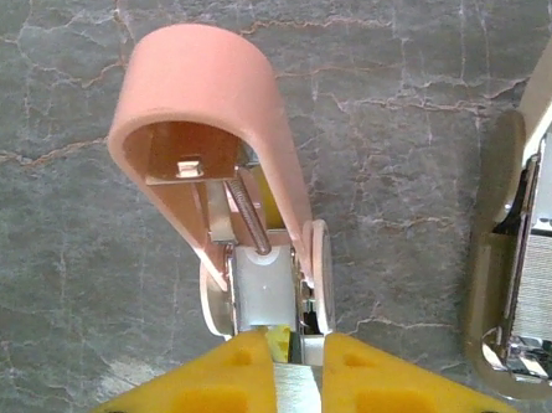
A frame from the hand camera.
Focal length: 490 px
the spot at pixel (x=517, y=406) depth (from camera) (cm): 12.0
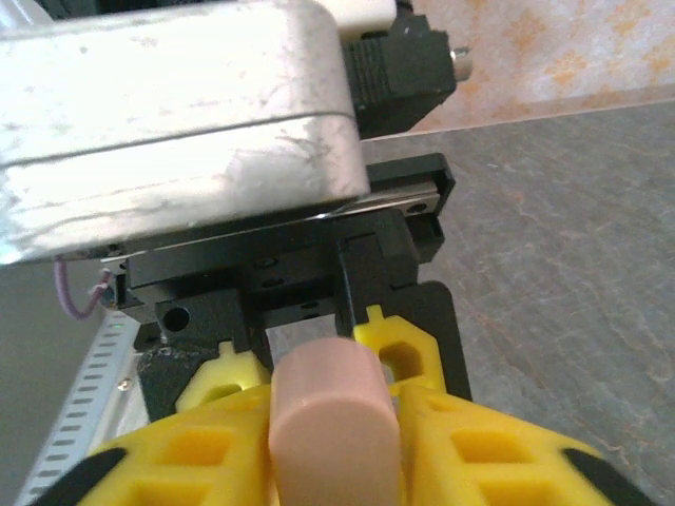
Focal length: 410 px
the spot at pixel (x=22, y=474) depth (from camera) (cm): 30.0
